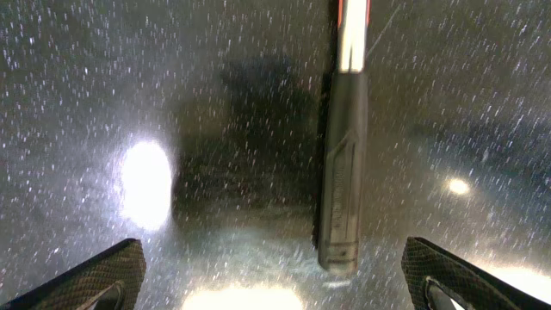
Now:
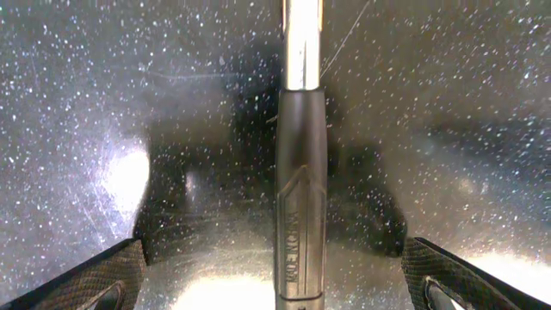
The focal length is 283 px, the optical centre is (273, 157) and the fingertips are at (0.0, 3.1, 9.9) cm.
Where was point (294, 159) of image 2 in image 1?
[344, 124]
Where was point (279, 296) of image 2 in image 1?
[323, 242]
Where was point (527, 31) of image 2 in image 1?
[519, 28]
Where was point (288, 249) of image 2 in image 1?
[334, 201]
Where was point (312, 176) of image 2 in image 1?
[357, 139]
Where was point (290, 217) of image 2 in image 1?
[338, 173]
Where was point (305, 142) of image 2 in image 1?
[352, 111]
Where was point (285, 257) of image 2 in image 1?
[331, 208]
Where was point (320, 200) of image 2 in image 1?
[362, 161]
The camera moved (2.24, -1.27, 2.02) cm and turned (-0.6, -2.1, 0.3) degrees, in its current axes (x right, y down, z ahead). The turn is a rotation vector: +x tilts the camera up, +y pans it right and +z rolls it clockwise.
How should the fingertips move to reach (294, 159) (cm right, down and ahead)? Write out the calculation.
Match in image 1: (344, 124)
Lens distortion: small
Corrected for the turn = (344, 124) rotated by (0.6, 2.1, -0.3) degrees = (355, 120)
Shift in x = 355 - 294 = 61 px
Pixels from centre = 355 - 273 = 82 px
Depth = (focal length · move right - pixels from centre · move ahead) / shift = (283 · 2.24 - 82 · 2.02) / 61 = (633.92 - 165.64) / 61 = 468.28 / 61 = 7.7 cm
Right of the camera = (x - centre x) · depth / focal length = (294 - 273) · 7.7 / 283 = 0.6 cm
Down from the camera = (y - centre y) · depth / focal length = (159 - 157) · 7.7 / 283 = 0.1 cm
Offset = (right, down, depth) - fingertips = (0.6, 0.1, 7.7) - (0.0, 3.1, 9.9) = (0.6, -3.0, -2.2) cm
Would closing now pinch that exact spot? no
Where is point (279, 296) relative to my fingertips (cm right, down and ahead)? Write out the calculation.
Match in image 1: (323, 242)
Lens distortion: small
Corrected for the turn = (323, 242) rotated by (0.6, 2.1, -0.3) degrees = (334, 239)
Shift in y = 239 - 296 = -57 px
Pixels from centre = 239 - 157 = 82 px
Depth = (focal length · move down - pixels from centre · move ahead) / shift = (283 · (-1.27) - 82 · 2.02) / (-57) = (-359.41 - 165.64) / (-57) = -525.05 / (-57) = 9.2 cm
Right of the camera = (x - centre x) · depth / focal length = (279 - 273) · 9.2 / 283 = 0.2 cm
Down from the camera = (y - centre y) · depth / focal length = (296 - 157) · 9.2 / 283 = 4.5 cm
Offset = (right, down, depth) - fingertips = (0.2, 4.5, 9.2) - (0.0, 3.1, 9.9) = (0.2, 1.4, -0.7) cm
Would closing now pinch that exact spot? yes
